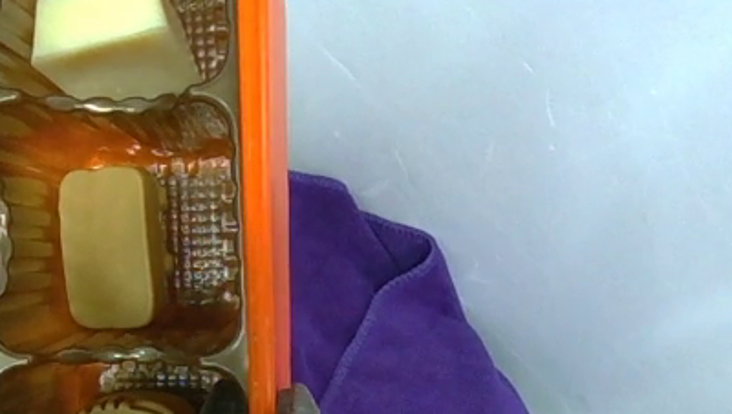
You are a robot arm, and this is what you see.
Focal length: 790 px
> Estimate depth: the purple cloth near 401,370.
14.3 inches
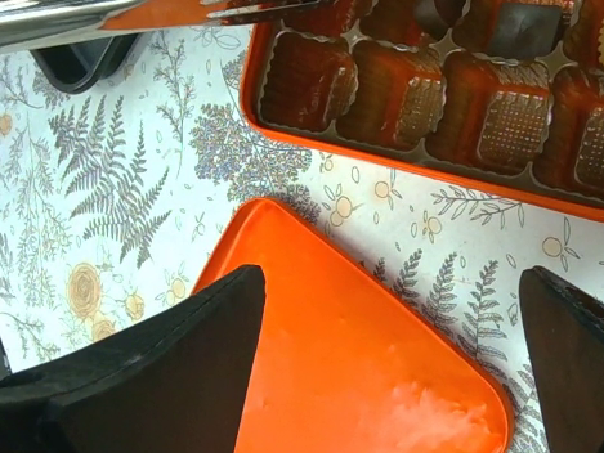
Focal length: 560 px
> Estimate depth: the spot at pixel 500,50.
8.4 inches
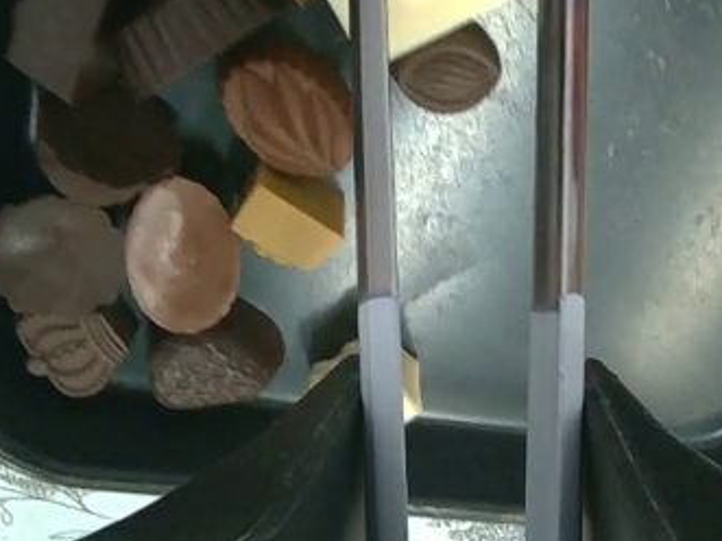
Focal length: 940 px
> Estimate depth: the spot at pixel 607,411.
4.5 inches
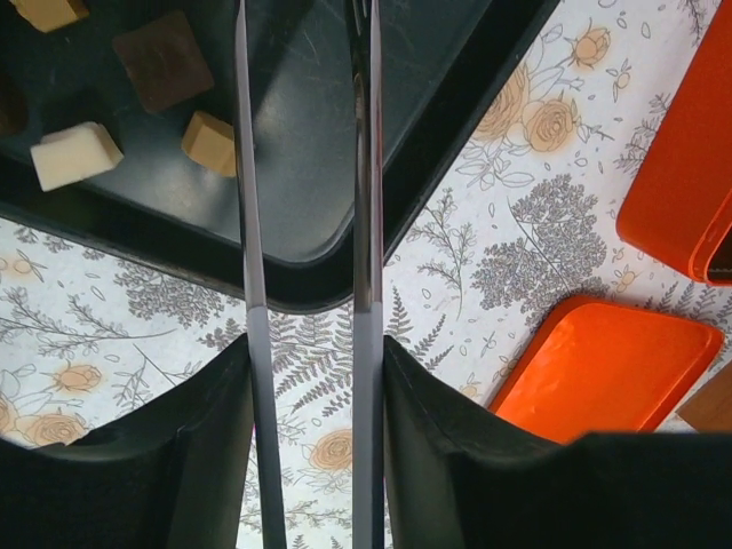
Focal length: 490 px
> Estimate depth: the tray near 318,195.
9.3 inches
